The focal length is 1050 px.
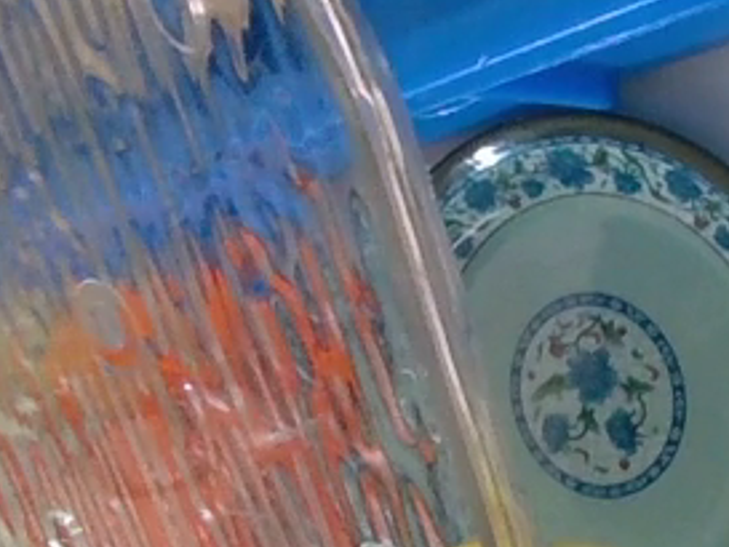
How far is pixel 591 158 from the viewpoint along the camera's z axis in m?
0.257

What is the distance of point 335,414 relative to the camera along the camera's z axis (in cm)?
12.1

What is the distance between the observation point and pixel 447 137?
295 millimetres

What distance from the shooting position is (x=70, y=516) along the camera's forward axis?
157 mm

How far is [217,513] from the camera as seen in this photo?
0.139 m

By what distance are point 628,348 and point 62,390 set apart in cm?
15.6

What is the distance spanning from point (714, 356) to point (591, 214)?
48 mm

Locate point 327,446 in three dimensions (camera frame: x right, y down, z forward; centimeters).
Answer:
(-0.4, 2.0, 12.4)

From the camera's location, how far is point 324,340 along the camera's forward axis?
0.118m

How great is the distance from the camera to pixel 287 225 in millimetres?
115

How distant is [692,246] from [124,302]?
0.511 ft

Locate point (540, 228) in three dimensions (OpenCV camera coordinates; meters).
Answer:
(0.047, -0.012, 0.276)

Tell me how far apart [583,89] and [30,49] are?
0.142 meters

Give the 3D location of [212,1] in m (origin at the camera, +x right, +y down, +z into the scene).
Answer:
(-0.015, -0.028, 0.108)

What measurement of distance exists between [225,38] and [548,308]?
182 mm

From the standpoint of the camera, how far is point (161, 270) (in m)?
0.128

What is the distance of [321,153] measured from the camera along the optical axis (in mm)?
108

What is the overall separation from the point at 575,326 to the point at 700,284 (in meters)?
0.039
